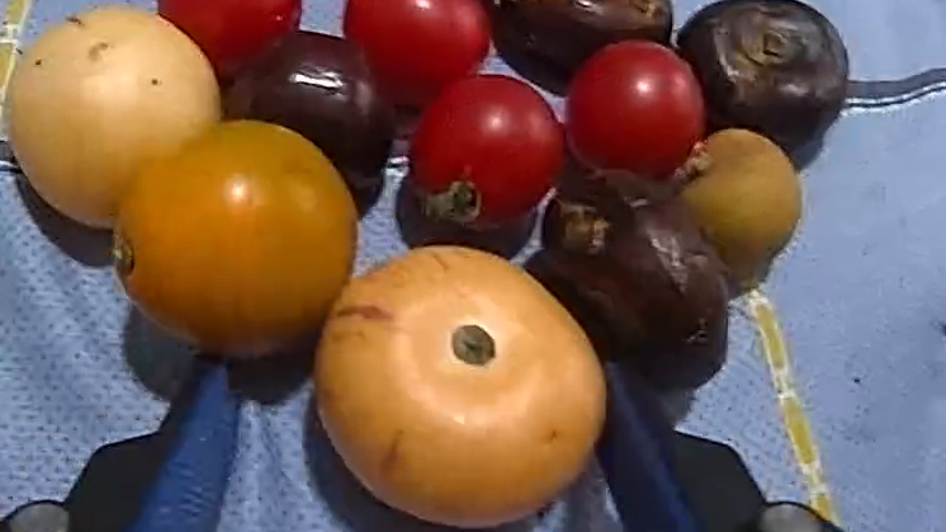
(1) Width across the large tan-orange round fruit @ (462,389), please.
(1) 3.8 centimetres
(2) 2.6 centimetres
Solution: (1)
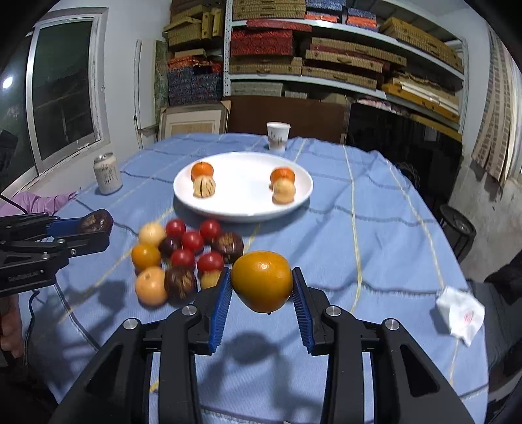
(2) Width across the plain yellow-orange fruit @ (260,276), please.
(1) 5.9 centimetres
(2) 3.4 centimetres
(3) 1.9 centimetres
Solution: (2)
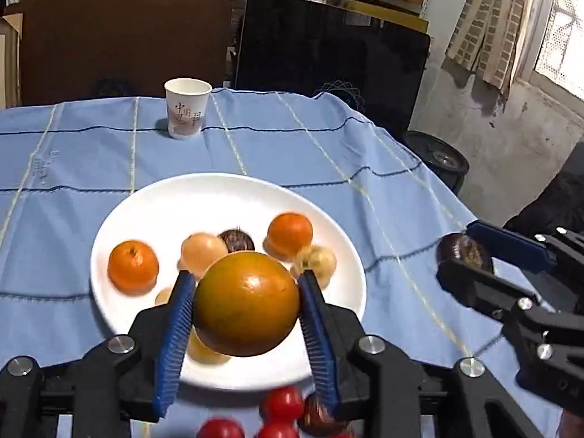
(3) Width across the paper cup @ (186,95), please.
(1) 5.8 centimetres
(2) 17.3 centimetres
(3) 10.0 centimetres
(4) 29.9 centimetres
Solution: (1)
